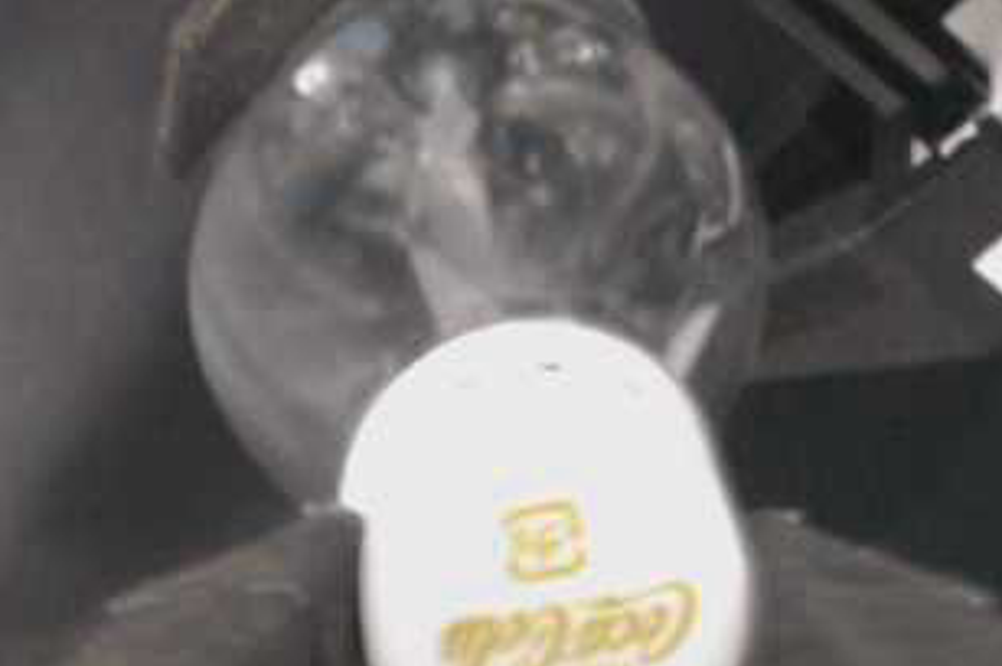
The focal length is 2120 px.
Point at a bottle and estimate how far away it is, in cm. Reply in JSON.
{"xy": [484, 246], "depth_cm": 21.1}
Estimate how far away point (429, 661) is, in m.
0.160
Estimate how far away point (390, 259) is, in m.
0.213
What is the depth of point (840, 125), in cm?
27.3
